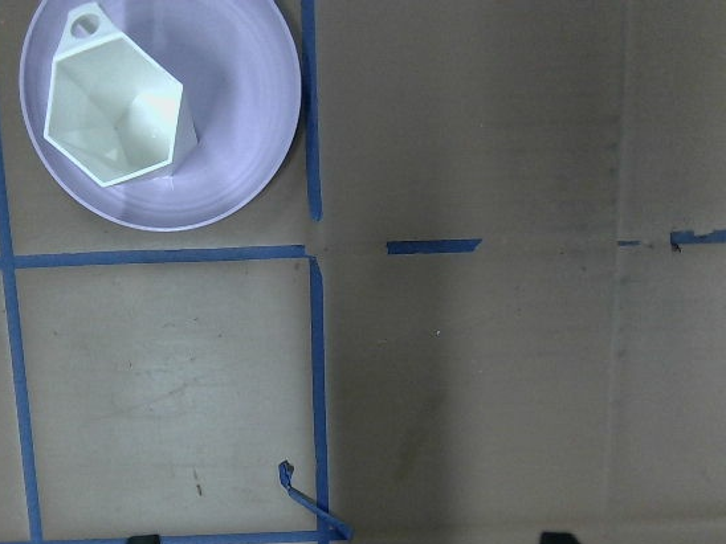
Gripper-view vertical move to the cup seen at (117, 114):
Up
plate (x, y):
(237, 147)
